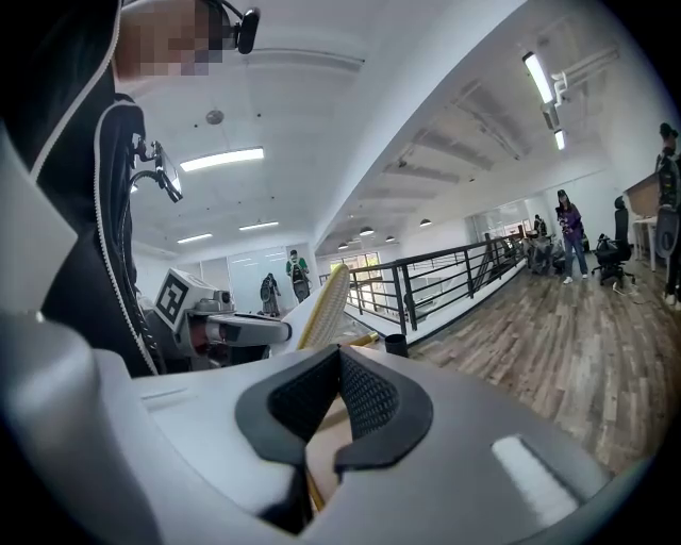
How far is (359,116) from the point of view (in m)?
1.732

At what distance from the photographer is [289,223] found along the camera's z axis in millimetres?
5707

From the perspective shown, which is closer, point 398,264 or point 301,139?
point 398,264

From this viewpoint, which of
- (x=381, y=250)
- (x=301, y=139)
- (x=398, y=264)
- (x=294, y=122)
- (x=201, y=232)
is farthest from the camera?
(x=381, y=250)

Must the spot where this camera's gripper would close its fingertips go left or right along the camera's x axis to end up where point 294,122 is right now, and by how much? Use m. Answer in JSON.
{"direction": "left", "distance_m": 0.801}

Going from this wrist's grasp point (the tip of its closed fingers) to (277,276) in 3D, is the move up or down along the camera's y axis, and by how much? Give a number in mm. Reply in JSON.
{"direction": "down", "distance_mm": 363}

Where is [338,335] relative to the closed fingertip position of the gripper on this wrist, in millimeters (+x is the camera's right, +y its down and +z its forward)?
(-34, 1125, 2423)

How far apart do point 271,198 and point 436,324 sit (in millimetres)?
5292

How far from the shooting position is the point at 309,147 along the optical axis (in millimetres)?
2838

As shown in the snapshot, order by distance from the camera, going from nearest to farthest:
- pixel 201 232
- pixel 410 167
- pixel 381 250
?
1. pixel 410 167
2. pixel 201 232
3. pixel 381 250

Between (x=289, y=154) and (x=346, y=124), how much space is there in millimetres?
1470

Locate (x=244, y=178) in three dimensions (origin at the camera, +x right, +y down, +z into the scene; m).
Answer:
(-2.393, -2.134, 3.318)

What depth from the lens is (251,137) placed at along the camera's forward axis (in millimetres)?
2231

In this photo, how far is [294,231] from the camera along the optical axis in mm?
5770

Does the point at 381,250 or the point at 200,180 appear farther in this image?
the point at 381,250

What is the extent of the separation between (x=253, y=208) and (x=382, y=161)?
16.009ft

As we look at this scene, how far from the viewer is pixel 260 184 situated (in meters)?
3.785

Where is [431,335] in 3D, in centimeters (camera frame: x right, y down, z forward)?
(113.5, 89.5, 177.1)

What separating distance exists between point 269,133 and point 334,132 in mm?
1176

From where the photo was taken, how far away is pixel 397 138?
4.153ft

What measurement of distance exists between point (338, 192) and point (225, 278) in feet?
17.013

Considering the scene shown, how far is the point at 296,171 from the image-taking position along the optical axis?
3591 mm

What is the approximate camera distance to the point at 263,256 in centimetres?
554.0

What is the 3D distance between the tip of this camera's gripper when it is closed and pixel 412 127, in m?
1.756

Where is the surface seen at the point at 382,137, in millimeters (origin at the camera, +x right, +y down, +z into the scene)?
(436, -1347, 1412)

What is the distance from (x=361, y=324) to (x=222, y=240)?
561.4 cm

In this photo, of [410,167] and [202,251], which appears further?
[202,251]
